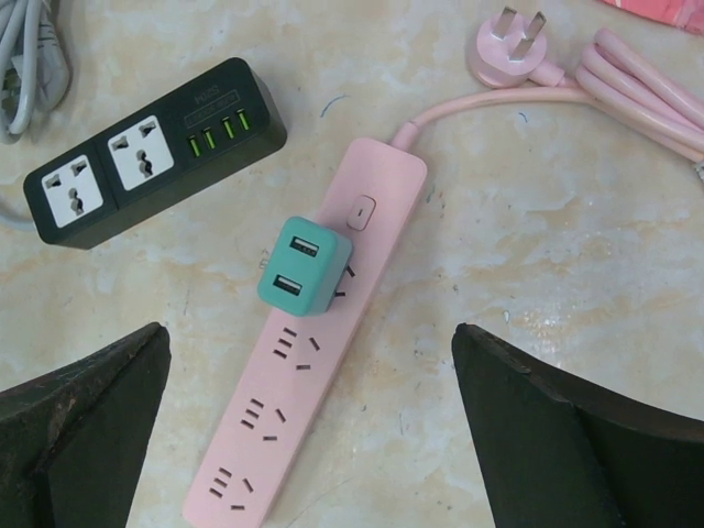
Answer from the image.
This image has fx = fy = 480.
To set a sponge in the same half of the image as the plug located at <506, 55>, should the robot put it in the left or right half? right
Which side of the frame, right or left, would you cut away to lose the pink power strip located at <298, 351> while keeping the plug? left
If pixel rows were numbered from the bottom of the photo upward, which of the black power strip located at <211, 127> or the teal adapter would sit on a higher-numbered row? the black power strip
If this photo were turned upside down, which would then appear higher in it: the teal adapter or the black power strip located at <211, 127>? the teal adapter
